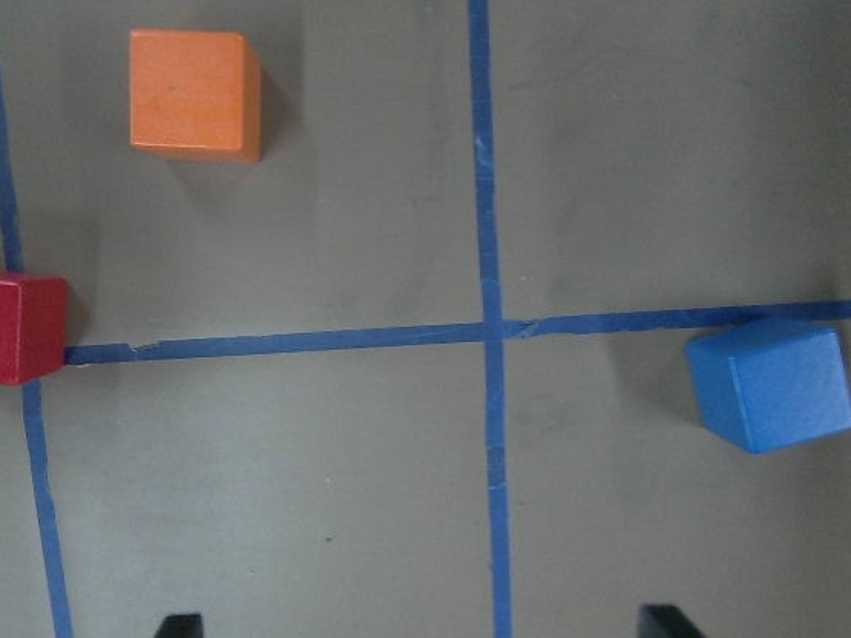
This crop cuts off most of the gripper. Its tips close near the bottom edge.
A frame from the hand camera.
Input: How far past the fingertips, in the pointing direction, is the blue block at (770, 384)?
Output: about 16.8 cm
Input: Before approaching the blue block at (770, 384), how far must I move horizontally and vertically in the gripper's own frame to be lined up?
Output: right: 17.2 cm, then up: 3.2 cm
